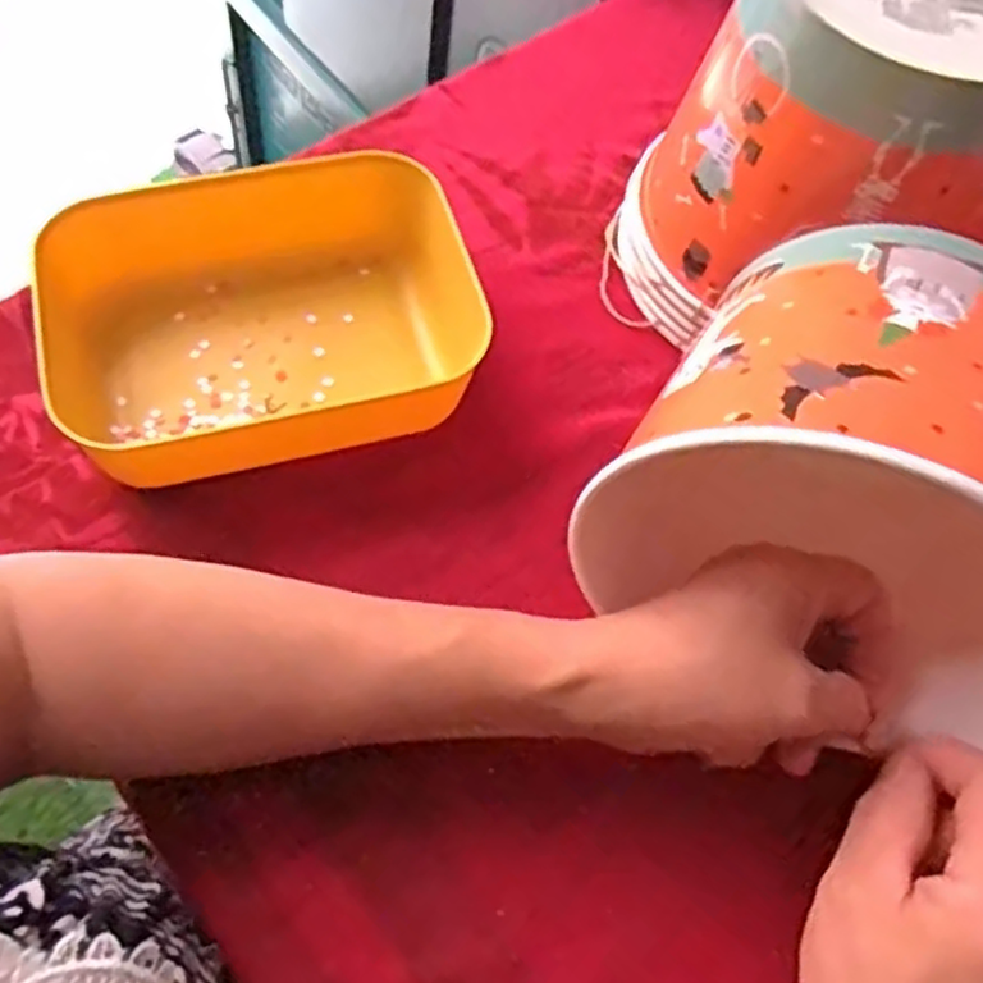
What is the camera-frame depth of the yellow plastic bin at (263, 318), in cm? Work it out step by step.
Opposite edges: (38, 382), (485, 292)
True size across the line of sight ≈ 21.6 cm
Size in pixels = √((485 − 38)² + (382 − 292)²) = 456 px
Focal length ≈ 890 px
Depth = focal length × true size ÷ size in pixels = 890 × 21.6 ÷ 456 = 42.2 cm
